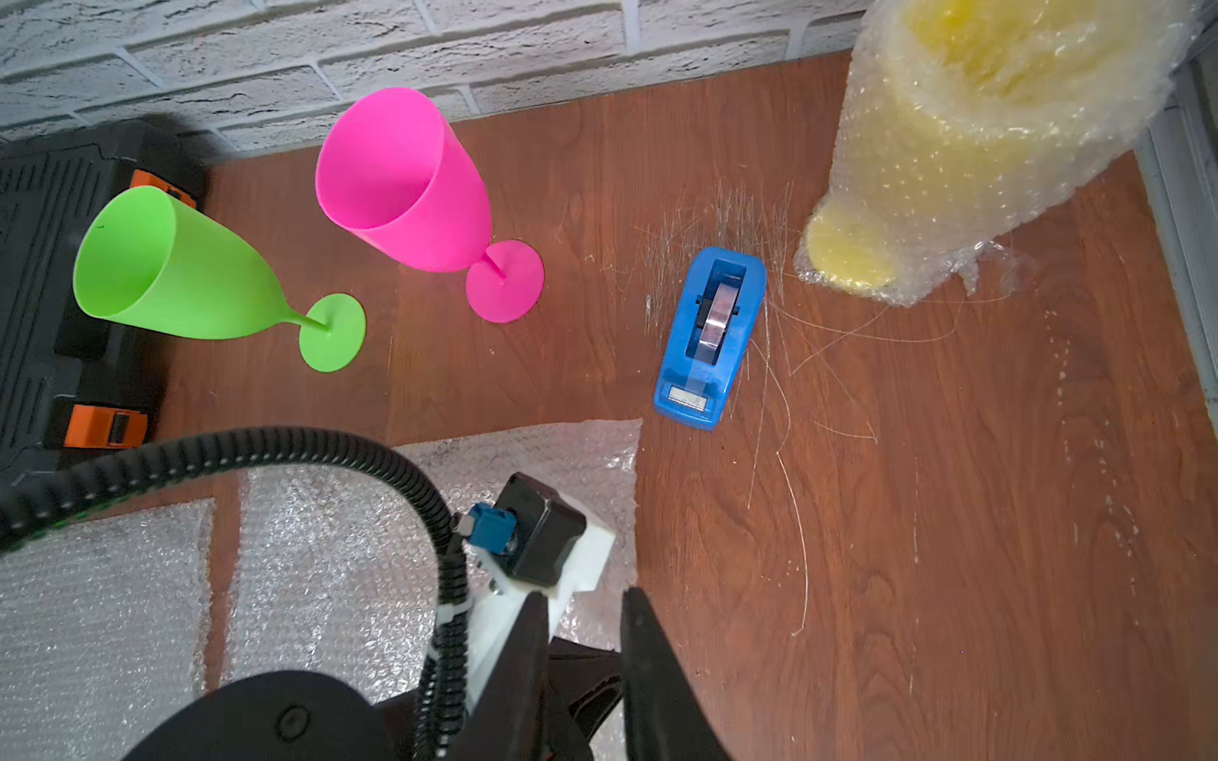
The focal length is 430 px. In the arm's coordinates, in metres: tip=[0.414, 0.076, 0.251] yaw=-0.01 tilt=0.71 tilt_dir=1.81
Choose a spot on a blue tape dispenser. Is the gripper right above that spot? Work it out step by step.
Blue tape dispenser: at (725, 283)
Where the gripper would land: (655, 520)
Gap right in the picture ≈ 0.055 m
Gap up in the picture ≈ 0.157 m
Picture right, in the arm's axes = (cos(yaw), sin(yaw)) = (cos(-0.01), sin(-0.01)) = (1.000, -0.010)
Picture up, in the arm's axes = (-sin(yaw), cos(yaw)) = (0.010, 1.000)
Move = gap right × picture right + gap up × picture up = 0.055 × (1.000, -0.010) + 0.157 × (0.010, 1.000) = (0.057, 0.156) m
New position = tip + move = (0.414, 0.076) + (0.057, 0.156) = (0.471, 0.232) m
Distance to move = √(0.057² + 0.156²) = 0.166 m
Lined up (within 0.02 m)? 0.166 ≥ 0.02, so no
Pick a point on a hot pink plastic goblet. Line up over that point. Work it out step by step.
Hot pink plastic goblet: at (399, 181)
Where the gripper would land: (655, 520)
Gap right in the picture ≈ -0.157 m
Gap up in the picture ≈ 0.207 m
Picture right, in the arm's axes = (cos(yaw), sin(yaw)) = (cos(-0.01), sin(-0.01)) = (1.000, -0.010)
Picture up, in the arm's axes = (-sin(yaw), cos(yaw)) = (0.010, 1.000)
Move = gap right × picture right + gap up × picture up = -0.157 × (1.000, -0.010) + 0.207 × (0.010, 1.000) = (-0.155, 0.209) m
New position = tip + move = (0.414, 0.076) + (-0.155, 0.209) = (0.259, 0.285) m
Distance to move = √((-0.155)² + 0.209²) = 0.260 m
Lined up to begin with (within 0.02 m)? 0.260 ≥ 0.02, so no
